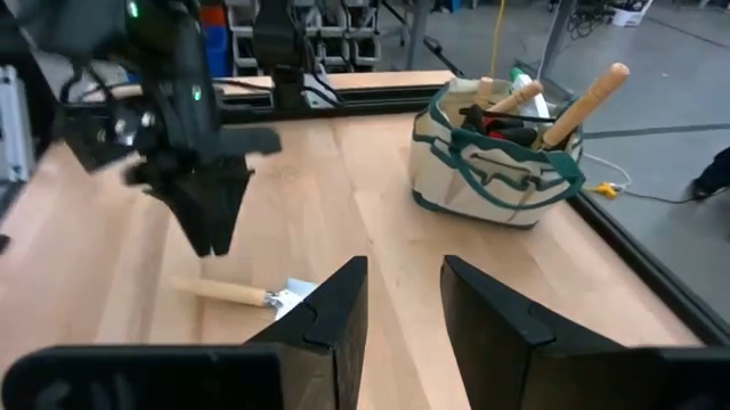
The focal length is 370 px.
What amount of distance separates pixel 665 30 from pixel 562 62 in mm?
2081

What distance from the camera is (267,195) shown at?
1.621 feet

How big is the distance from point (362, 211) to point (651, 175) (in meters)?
2.341

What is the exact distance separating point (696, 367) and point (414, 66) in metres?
2.866

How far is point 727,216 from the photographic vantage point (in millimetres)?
1887

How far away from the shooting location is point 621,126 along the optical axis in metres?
2.536

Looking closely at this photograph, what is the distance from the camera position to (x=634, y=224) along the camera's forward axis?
1.793 meters

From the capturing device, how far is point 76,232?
423 mm

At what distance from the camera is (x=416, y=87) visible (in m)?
0.735

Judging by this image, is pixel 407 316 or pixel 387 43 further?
pixel 387 43

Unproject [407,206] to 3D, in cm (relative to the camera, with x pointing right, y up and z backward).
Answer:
(5.5, 0.0, -49.7)

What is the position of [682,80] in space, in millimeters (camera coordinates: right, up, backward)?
(2823, 1135, -3254)

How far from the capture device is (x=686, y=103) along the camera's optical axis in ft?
9.498

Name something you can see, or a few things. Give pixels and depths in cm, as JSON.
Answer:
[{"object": "bag", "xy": [500, 154], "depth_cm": 38.6}]

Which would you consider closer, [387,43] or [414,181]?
[414,181]

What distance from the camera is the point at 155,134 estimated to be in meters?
0.289

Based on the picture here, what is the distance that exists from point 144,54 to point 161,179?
9.9cm

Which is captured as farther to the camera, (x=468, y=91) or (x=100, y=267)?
(x=468, y=91)
